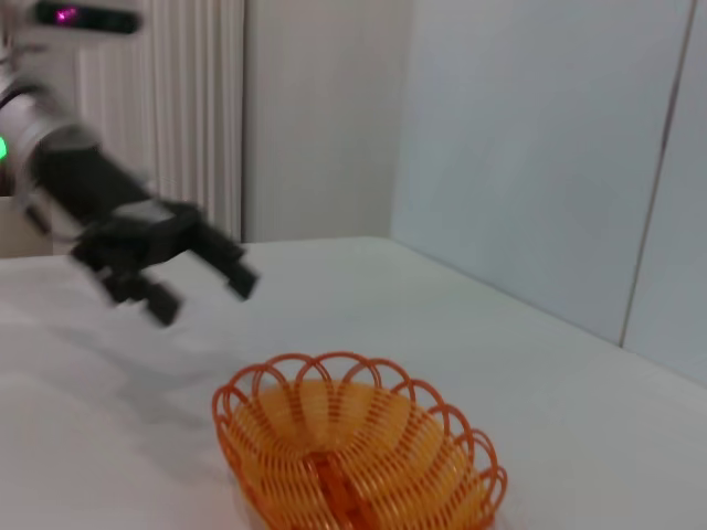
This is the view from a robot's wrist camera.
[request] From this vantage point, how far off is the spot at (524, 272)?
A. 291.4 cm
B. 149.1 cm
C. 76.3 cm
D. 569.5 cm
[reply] C
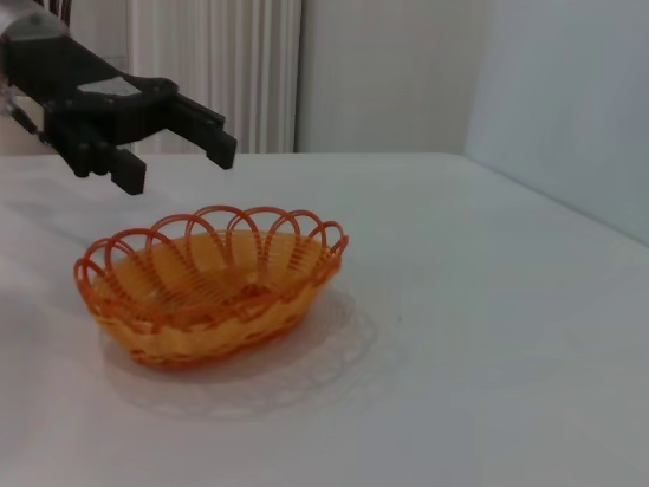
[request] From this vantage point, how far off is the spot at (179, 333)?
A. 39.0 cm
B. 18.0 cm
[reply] A
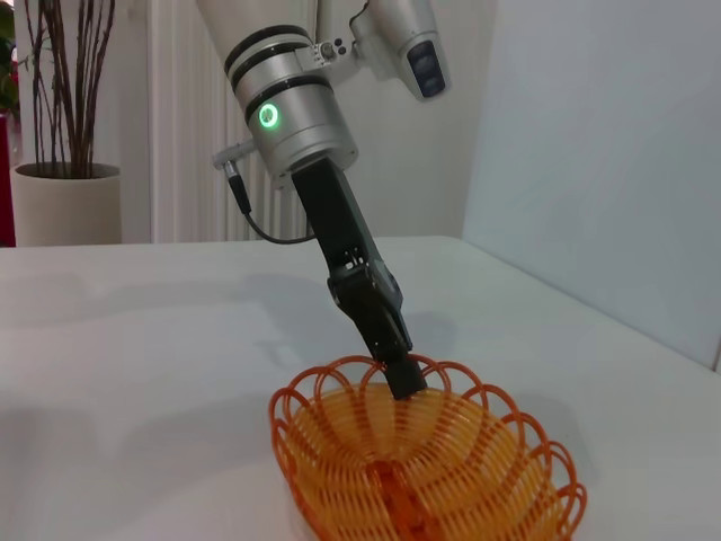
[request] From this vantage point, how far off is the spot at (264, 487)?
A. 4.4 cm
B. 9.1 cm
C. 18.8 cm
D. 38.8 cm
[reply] D
